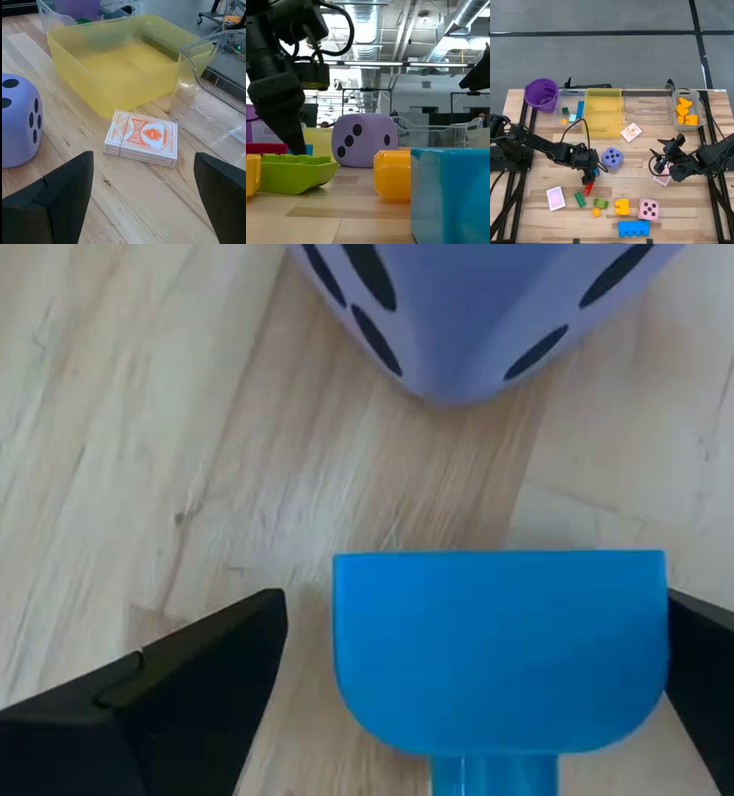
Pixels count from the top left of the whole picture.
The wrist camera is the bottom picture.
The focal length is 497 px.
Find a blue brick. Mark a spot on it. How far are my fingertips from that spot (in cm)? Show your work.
Where the fingertips would meet: at (472, 611), depth: about 11.0 cm
Blue brick: at (495, 646), depth: about 8.8 cm
Ahead = object depth - fingertip depth = 8.8 - 11.0 = -2.2 cm
Right of the fingertips: about 0.2 cm
Down from the fingertips: about 0.3 cm
Distance = sqrt(ahead^2 + right^2 + down^2) = sqrt((-2.2)^2 + 0.2^2 + 0.3^2) = 2.2 cm
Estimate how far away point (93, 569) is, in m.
0.122
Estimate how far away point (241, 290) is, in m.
0.128
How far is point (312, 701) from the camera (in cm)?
12.1
